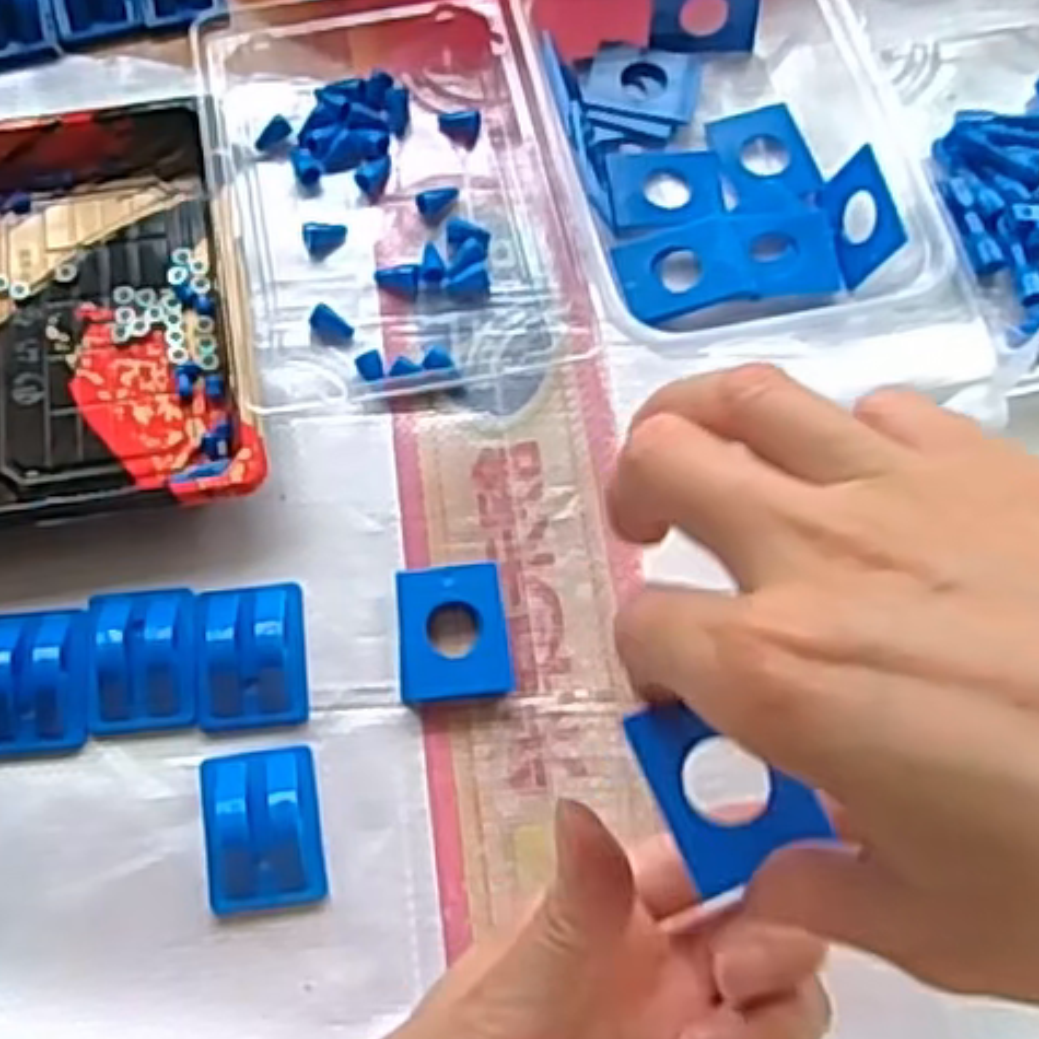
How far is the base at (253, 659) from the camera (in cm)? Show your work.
Opposite edges: (253, 586), (253, 733)
Physical size ≈ 4.5 cm
Size in pixels = 733 − 586 = 147 px
Focal length ≈ 1340 px
Distance from the camera = focal length × physical size / size in pixels = 1340 × 4.5 / 147 = 41.0 cm
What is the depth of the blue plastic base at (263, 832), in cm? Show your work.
Opposite edges: (253, 750), (272, 917)
Physical size ≈ 4.9 cm
Size in pixels = √((272 − 253)² + (917 − 750)²) = 168 px
Distance from the camera = focal length × physical size / size in pixels = 1340 × 4.9 / 168 = 39.1 cm
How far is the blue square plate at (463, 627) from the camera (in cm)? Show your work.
Opposite edges: (456, 564), (456, 706)
Physical size ≈ 4.4 cm
Size in pixels = 706 − 564 = 142 px
Distance from the camera = focal length × physical size / size in pixels = 1340 × 4.4 / 142 = 41.5 cm
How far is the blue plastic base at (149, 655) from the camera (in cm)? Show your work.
Opposite edges: (142, 591), (142, 735)
Physical size ≈ 4.4 cm
Size in pixels = 735 − 591 = 144 px
Distance from the camera = focal length × physical size / size in pixels = 1340 × 4.4 / 144 = 40.9 cm
